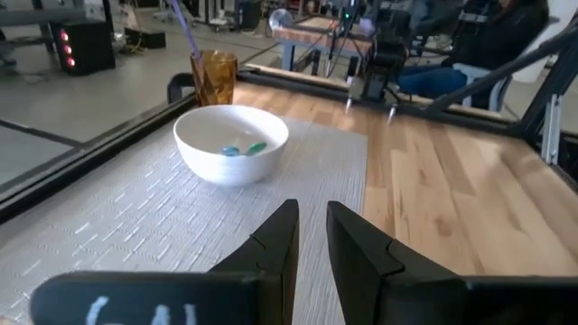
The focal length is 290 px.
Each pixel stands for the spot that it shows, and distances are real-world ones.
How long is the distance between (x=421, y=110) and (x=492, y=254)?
45.6cm

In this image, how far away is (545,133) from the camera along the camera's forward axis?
0.665 metres

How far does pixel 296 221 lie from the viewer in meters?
0.085

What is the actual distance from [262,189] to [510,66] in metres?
0.721

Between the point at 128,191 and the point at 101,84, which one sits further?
the point at 101,84

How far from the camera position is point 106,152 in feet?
1.416

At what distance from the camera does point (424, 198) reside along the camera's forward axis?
0.423m

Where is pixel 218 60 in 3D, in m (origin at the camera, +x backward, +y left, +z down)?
(-0.566, 0.142, -0.202)

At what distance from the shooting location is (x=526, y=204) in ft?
1.426

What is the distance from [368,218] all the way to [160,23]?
222.95 inches

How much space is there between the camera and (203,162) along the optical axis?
34.4 centimetres

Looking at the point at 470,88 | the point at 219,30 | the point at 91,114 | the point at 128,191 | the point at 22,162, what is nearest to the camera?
the point at 128,191

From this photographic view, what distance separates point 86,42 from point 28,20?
46.7cm

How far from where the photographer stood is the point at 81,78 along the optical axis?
3.114 m

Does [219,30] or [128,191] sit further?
[219,30]

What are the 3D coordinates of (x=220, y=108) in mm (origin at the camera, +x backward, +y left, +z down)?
(-460, 111, -88)

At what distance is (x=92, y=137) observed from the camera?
2250 mm

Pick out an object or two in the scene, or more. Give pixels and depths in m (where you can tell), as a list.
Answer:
- amber cup (214, 77): 0.567 m
- white bowl (229, 143)
